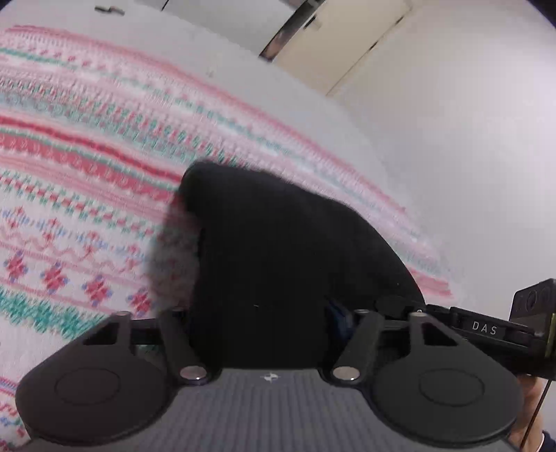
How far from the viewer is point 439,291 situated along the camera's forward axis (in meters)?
0.490

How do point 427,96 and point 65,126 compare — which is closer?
point 65,126

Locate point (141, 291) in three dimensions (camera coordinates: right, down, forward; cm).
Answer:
(-6.8, 2.5, 12.4)

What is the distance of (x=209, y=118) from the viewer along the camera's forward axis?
31.5 cm

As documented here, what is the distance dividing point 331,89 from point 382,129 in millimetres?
822

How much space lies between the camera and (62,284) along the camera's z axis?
0.096 meters

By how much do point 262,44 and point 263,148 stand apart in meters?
1.627

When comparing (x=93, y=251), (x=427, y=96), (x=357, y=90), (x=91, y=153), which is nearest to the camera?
(x=93, y=251)

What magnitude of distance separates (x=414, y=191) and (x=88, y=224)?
1.573 metres

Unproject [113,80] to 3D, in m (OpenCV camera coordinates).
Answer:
(-0.200, -0.207, 0.238)

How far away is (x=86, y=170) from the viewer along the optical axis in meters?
0.145

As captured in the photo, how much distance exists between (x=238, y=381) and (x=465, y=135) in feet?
5.413

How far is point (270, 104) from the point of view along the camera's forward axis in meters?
0.511

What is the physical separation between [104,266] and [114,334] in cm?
5.5

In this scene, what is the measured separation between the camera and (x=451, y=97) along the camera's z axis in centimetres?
117.8

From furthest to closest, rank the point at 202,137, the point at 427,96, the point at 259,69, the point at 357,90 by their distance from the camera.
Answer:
the point at 357,90 > the point at 427,96 > the point at 259,69 > the point at 202,137

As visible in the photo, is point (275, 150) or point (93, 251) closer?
point (93, 251)

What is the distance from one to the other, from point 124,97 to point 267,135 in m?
0.227

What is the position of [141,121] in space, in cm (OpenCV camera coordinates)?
(-13.5, -12.8, 22.7)

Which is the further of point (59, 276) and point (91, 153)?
point (91, 153)

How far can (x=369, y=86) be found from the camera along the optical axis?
1816 millimetres

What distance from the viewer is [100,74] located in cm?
22.7

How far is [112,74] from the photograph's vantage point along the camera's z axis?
0.796ft
